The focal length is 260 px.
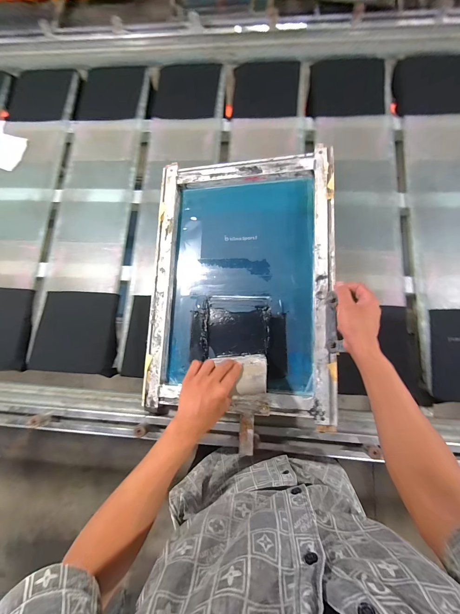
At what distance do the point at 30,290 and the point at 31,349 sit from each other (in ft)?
0.492

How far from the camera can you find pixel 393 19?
0.676 metres

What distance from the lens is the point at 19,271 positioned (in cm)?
66.5

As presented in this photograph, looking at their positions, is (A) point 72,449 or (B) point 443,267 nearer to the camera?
(B) point 443,267

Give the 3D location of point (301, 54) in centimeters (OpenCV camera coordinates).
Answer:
(18.9, -66.3, 68.7)

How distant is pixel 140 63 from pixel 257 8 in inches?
45.58

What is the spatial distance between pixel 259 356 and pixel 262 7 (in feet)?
6.304

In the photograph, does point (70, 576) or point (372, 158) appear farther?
point (372, 158)

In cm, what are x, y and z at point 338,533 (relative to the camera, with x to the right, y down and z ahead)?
(11.7, 24.4, 28.1)

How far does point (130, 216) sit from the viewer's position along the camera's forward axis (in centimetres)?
67.4

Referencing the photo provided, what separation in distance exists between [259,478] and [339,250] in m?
0.479

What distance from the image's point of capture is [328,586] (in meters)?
0.199

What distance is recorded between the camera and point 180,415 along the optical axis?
0.407m

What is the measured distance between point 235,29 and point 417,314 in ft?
2.880

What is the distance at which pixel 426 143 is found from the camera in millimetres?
618

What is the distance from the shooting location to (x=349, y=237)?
2.234ft

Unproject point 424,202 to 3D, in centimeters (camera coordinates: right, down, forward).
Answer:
(45.6, -24.6, 61.3)

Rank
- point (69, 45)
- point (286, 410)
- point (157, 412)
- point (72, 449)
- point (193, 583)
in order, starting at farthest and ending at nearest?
point (72, 449) → point (69, 45) → point (157, 412) → point (286, 410) → point (193, 583)

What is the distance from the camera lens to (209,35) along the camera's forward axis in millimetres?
727

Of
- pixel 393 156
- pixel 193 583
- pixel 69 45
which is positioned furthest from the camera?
pixel 69 45

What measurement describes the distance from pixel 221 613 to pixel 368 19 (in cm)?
116.1

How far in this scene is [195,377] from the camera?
17.06 inches

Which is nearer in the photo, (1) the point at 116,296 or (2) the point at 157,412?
(2) the point at 157,412
